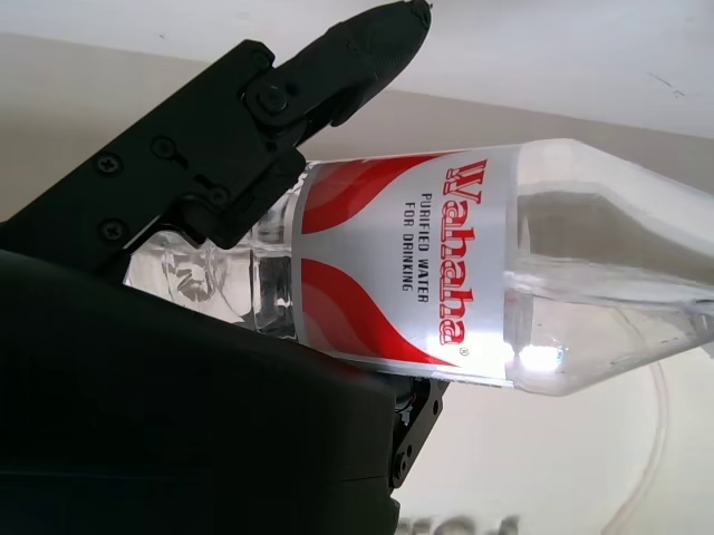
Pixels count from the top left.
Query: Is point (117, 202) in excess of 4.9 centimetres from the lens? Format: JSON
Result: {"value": true}
